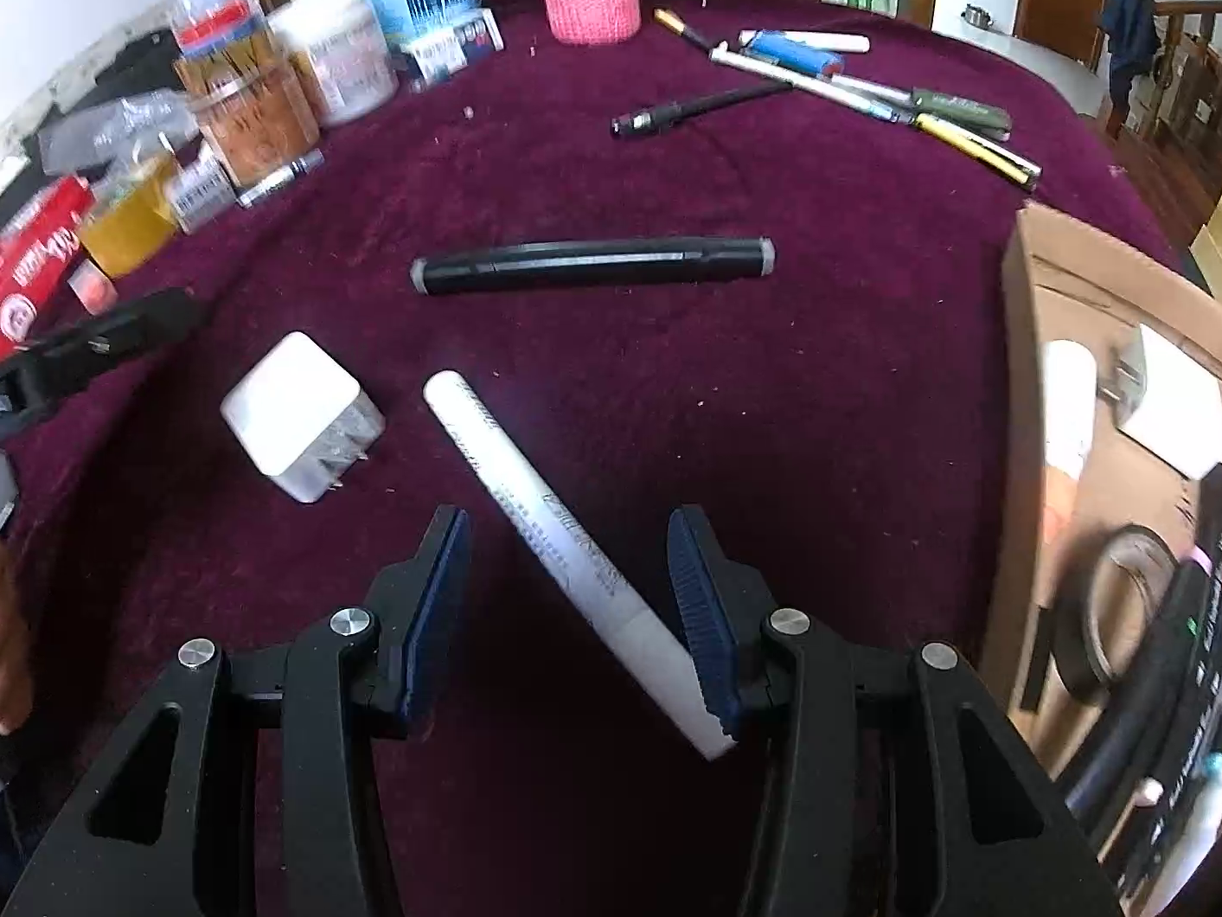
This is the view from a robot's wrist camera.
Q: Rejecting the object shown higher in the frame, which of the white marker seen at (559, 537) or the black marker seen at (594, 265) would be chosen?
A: The white marker
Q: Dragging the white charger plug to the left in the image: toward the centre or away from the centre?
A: Away from the centre
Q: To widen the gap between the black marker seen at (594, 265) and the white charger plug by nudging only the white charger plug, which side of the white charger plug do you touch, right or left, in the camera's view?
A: Right
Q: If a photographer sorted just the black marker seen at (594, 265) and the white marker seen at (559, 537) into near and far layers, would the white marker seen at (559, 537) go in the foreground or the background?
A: The foreground
